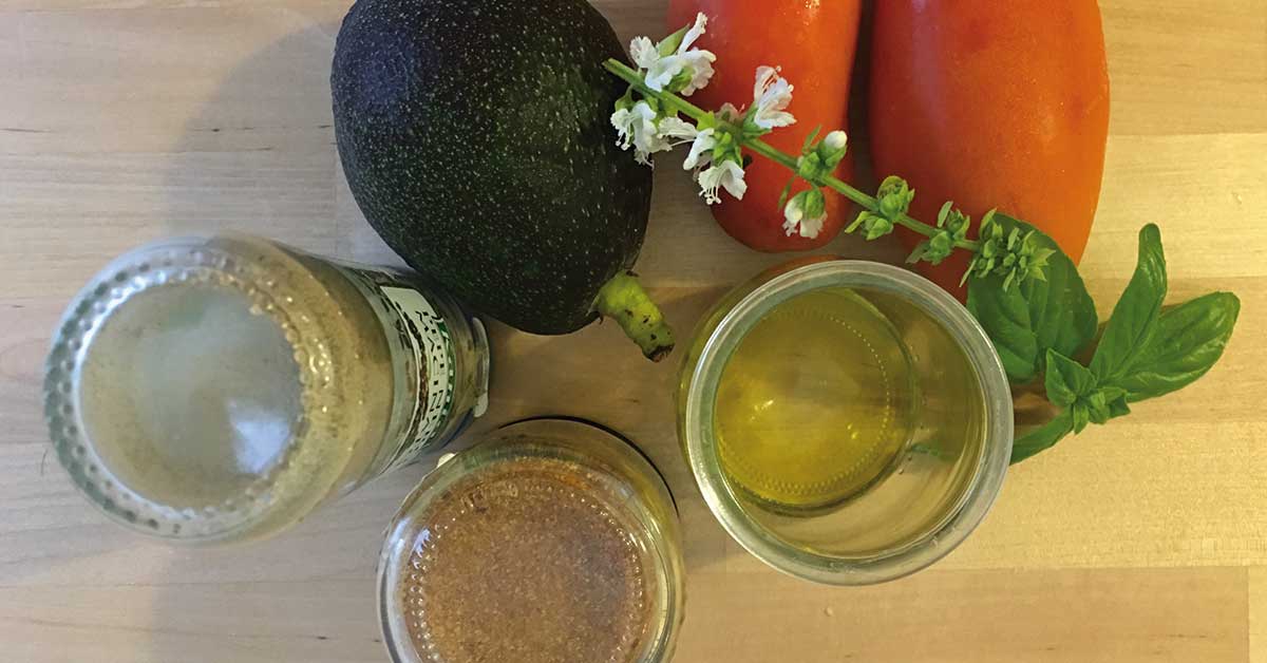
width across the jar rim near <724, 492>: 7.1 cm
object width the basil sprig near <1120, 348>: 6.0 cm
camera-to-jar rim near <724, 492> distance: 26.7 cm
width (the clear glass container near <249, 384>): 5.7 cm
